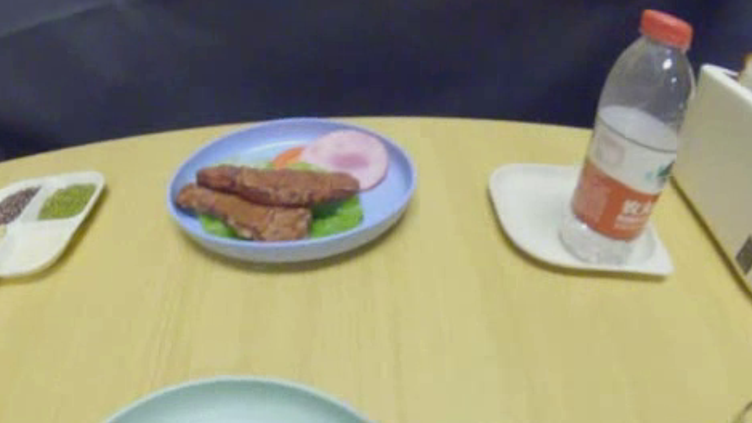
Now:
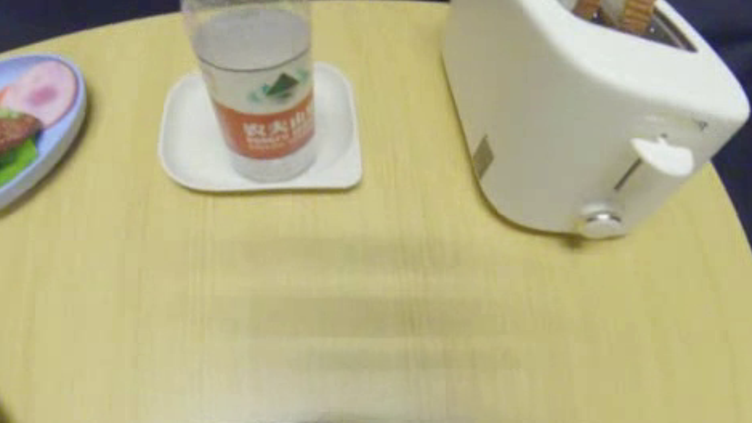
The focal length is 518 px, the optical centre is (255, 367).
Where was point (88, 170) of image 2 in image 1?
[422, 234]
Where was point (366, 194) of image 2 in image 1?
[672, 285]
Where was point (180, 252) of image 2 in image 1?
[548, 316]
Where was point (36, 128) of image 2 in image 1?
[356, 187]
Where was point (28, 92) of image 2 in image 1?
[330, 154]
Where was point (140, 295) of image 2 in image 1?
[523, 351]
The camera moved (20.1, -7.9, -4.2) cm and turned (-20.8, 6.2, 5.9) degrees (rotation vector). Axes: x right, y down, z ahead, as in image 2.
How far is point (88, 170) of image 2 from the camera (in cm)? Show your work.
Same point in image 1: (422, 234)
Lens distortion: too large to triangulate
Depth: about 35.4 cm
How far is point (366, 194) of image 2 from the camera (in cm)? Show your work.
Same point in image 1: (672, 285)
Lens distortion: too large to triangulate
Depth: about 32.1 cm
